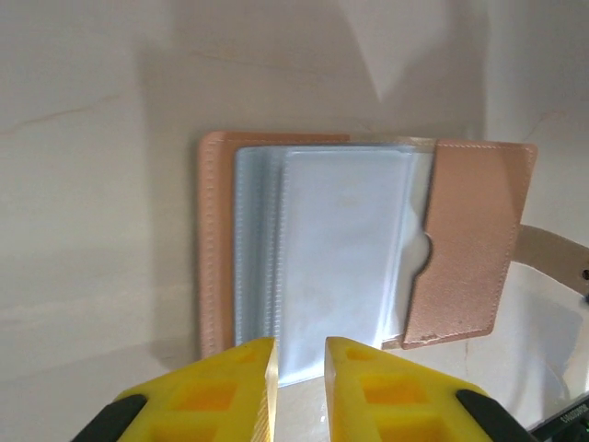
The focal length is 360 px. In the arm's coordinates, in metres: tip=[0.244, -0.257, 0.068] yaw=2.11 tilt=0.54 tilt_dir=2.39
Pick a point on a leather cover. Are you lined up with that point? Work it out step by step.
Leather cover: at (479, 179)
Spot straight below the gripper: (241, 287)
Error right in the picture ≈ 0.114 m
Error up in the picture ≈ 0.027 m
Picture right, in the arm's axes = (cos(yaw), sin(yaw)) = (cos(2.11), sin(2.11)) = (-0.513, 0.858)
Picture up, in the arm's axes = (-sin(yaw), cos(yaw)) = (-0.858, -0.513)
Move = error right * picture right + error up * picture up = 0.114 * (-0.513, 0.858) + 0.027 * (-0.858, -0.513) = (-0.082, 0.084) m
Goal = tip + move = (0.244, -0.257) + (-0.082, 0.084) = (0.162, -0.173) m
Distance to move = sqrt((-0.082)^2 + 0.084^2) = 0.117 m
Lined up (within 0.02 m)? 0.117 >= 0.02, so no
